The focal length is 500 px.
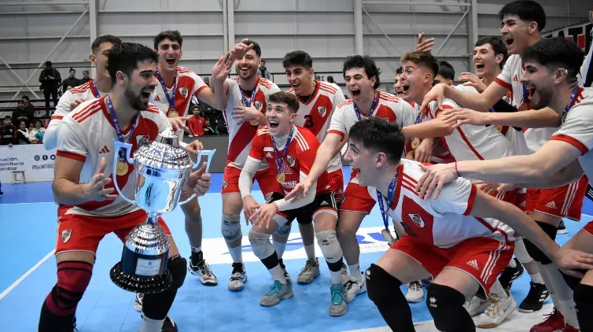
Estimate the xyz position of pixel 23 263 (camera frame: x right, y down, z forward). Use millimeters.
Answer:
(-3338, 1186, 6241)

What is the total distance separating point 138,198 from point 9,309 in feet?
9.08

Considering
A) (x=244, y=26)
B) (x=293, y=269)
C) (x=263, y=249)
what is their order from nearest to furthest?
(x=263, y=249)
(x=293, y=269)
(x=244, y=26)

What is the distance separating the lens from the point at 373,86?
4.96m

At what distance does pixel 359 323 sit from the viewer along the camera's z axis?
4.27 meters

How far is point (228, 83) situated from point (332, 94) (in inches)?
45.9

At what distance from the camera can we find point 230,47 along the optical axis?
67.2ft

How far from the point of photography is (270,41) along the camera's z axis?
21.1 meters

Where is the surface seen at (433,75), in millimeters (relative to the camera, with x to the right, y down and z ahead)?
(1331, -881, 4852)

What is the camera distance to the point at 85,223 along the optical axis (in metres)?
3.58

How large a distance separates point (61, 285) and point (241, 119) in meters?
2.56

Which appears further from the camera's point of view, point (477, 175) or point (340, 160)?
point (340, 160)

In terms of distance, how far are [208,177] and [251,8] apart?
18679mm

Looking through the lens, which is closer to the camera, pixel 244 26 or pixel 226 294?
pixel 226 294

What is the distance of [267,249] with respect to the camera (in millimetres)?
4767

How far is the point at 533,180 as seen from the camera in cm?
263

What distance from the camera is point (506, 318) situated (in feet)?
13.7

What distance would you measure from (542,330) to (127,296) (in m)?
3.76

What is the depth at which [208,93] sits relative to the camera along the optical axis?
215 inches

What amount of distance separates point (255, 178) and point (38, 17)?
18703 mm

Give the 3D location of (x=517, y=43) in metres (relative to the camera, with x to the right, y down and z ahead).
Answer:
(1.88, -1.04, 4.24)

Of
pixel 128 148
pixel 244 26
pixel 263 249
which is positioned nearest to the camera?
pixel 128 148

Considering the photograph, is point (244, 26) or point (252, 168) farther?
point (244, 26)
